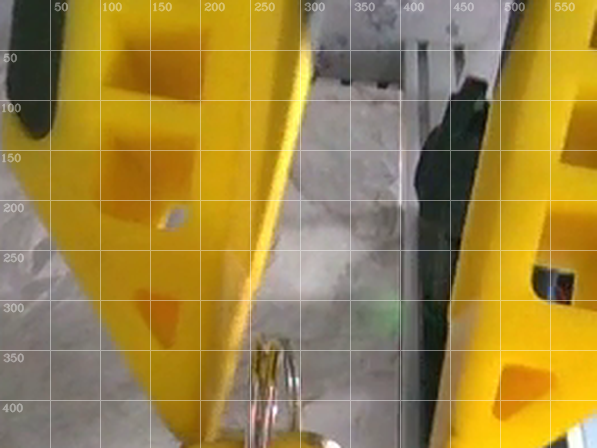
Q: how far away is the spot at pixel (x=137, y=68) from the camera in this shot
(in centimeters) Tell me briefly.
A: 9.7 cm, roughly.
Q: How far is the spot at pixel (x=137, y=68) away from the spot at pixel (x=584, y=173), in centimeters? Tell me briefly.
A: About 4.7 cm apart.
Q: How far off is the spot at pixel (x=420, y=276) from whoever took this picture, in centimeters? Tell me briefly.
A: About 52.4 cm from the camera.
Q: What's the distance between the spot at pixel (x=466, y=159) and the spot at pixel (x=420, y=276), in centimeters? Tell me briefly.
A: Around 13.5 cm.
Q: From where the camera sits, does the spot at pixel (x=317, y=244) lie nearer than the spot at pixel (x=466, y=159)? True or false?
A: False
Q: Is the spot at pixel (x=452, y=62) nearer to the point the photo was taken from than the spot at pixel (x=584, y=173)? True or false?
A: False
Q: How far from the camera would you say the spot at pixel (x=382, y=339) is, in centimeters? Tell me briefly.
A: Somewhere near 50.3 cm.
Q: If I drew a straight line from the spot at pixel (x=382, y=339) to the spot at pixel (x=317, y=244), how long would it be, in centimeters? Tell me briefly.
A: Roughly 8.3 cm.
